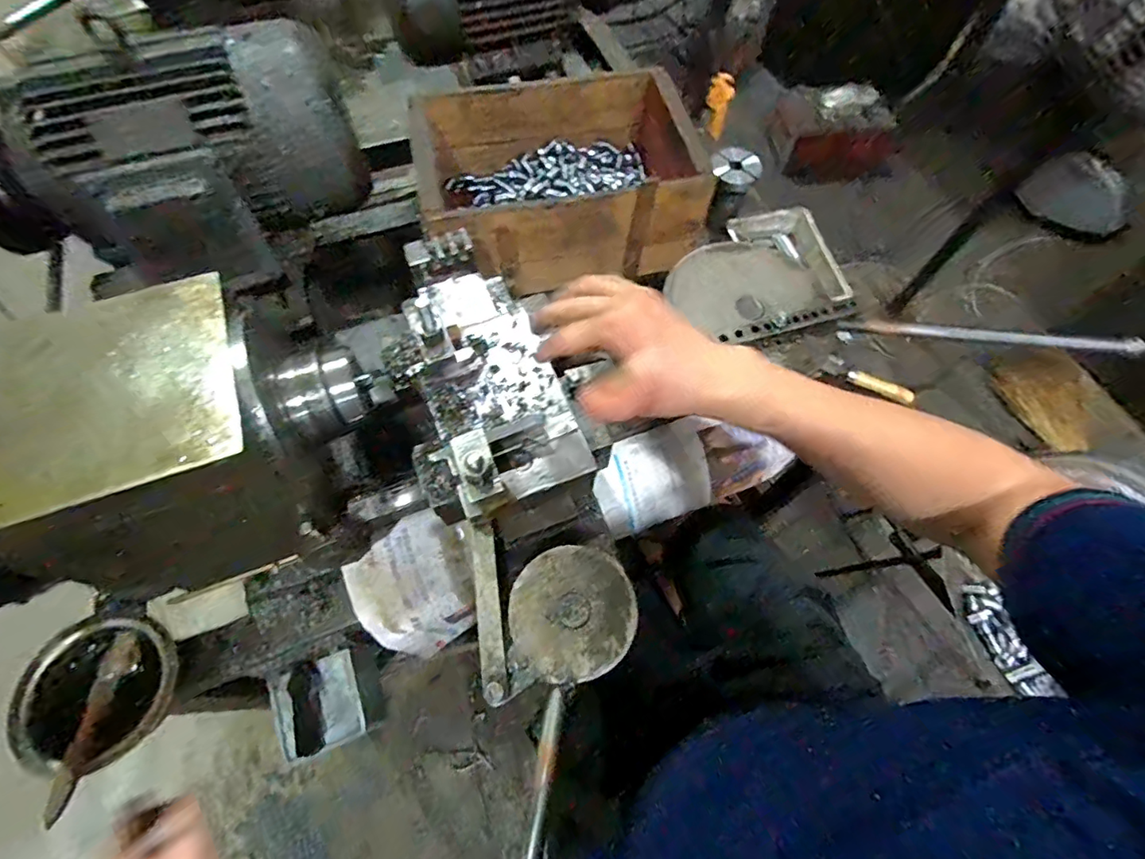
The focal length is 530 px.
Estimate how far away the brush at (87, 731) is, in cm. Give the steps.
Opposite edges: (136, 635), (42, 822)
Real size across the view ≈ 18.9 cm
Size in the image = √((136 - 42)² + (822 - 635)²) = 209 px
Depth = focal length · real size / size in the image = 530 · 18.9 / 209 = 47.9 cm
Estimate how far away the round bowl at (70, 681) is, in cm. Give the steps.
Opposite edges: (10, 698), (173, 697)
Real size across the view ≈ 15.3 cm
Size in the image = √((173 - 10)² + (698 - 697)²) = 163 px
Depth = focal length · real size / size in the image = 530 · 15.3 / 163 = 49.7 cm
